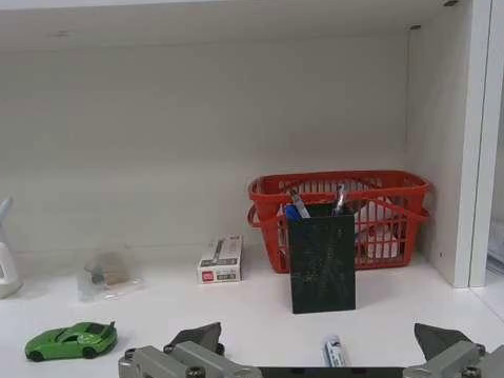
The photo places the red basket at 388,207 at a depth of 529 mm.
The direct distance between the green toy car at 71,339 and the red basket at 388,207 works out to 385 mm.
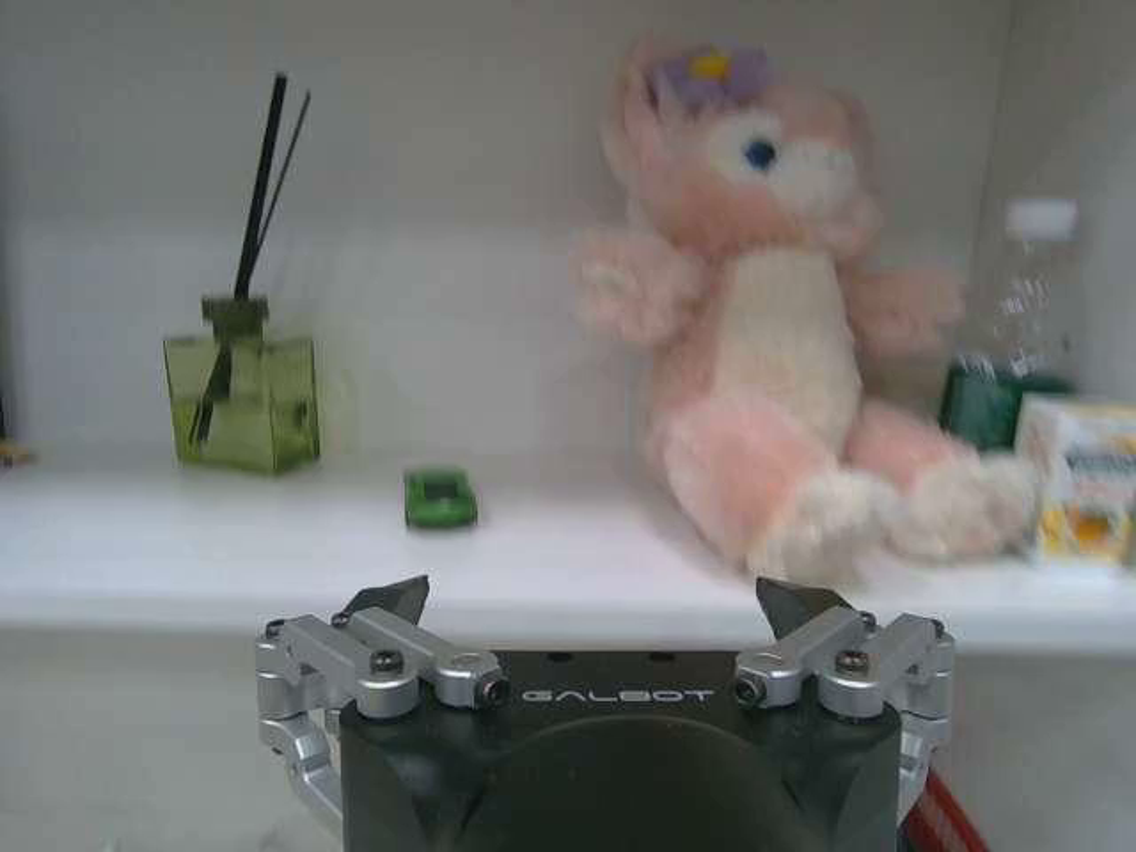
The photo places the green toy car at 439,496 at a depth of 380 mm.
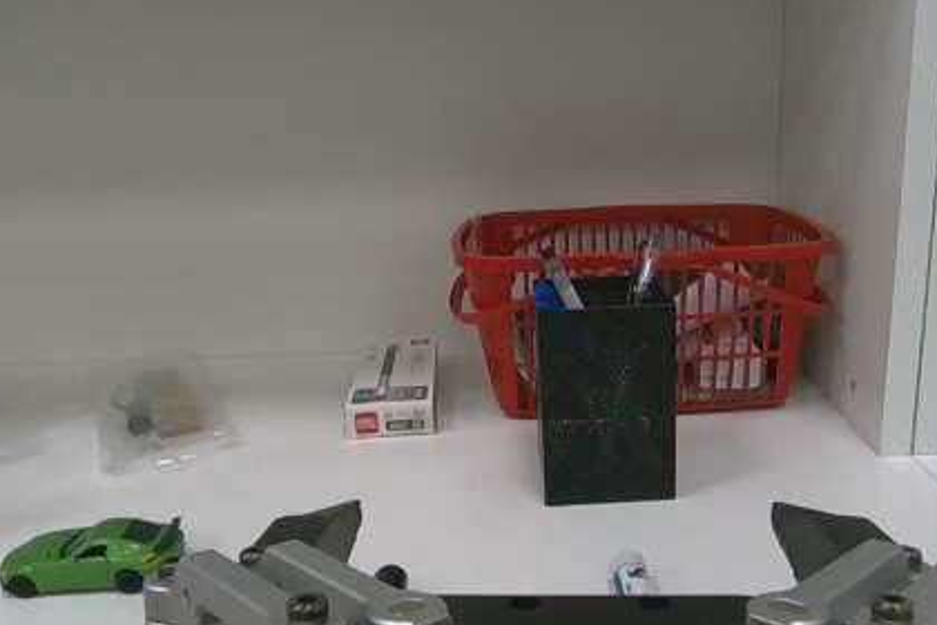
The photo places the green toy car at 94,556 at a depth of 404 mm.
